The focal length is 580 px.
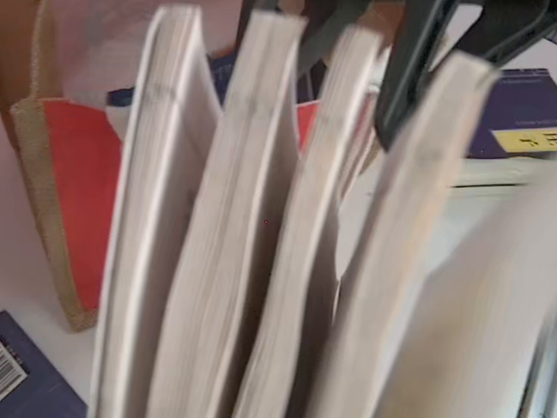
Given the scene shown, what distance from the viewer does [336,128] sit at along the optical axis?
0.071m

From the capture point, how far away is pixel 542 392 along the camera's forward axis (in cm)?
50.5

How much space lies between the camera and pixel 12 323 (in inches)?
17.45

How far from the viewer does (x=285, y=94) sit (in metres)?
0.074

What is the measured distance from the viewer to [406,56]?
0.466ft

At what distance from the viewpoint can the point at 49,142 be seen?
11.26 inches

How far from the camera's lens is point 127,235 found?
0.072 meters

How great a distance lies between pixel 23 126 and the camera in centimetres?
27.2

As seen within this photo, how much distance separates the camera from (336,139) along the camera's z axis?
0.233ft
